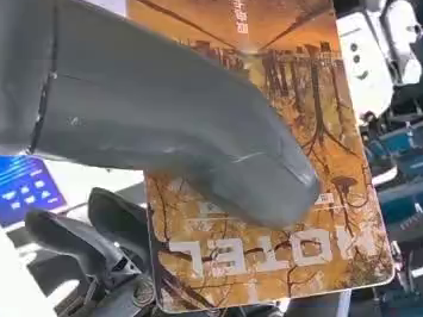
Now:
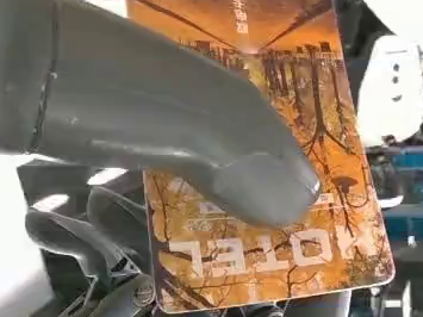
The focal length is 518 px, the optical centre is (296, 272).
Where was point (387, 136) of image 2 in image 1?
[366, 113]
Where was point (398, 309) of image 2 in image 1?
out of view
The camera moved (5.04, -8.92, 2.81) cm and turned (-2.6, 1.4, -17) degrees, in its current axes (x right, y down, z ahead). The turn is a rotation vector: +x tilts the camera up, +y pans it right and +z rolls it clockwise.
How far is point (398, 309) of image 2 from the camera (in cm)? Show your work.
Match in image 1: out of view, so can't triangulate
Depth by eye ≈ 212.8 cm
